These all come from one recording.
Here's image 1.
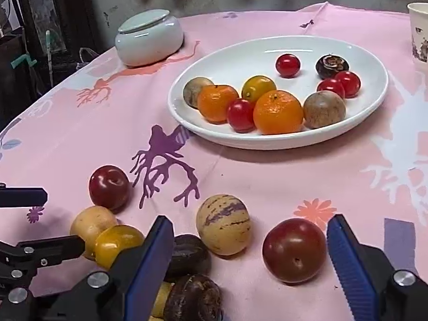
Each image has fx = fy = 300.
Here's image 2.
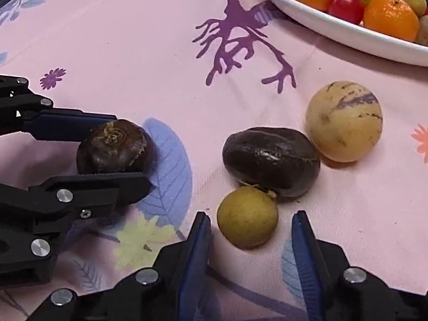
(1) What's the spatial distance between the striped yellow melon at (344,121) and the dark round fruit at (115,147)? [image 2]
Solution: Straight line: 11.2 centimeters.
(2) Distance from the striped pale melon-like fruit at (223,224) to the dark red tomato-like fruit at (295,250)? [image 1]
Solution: They're about 4.8 centimeters apart.
